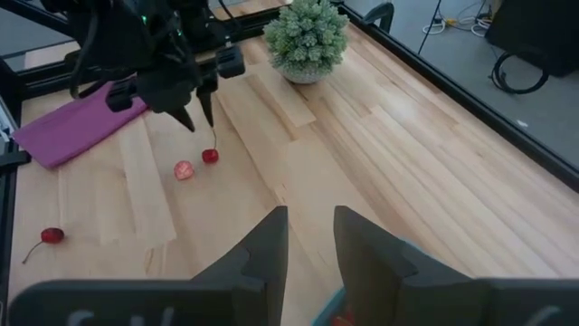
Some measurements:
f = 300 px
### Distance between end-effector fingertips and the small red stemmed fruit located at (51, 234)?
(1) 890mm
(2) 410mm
2

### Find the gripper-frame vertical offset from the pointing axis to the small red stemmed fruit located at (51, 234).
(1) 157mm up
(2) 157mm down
2

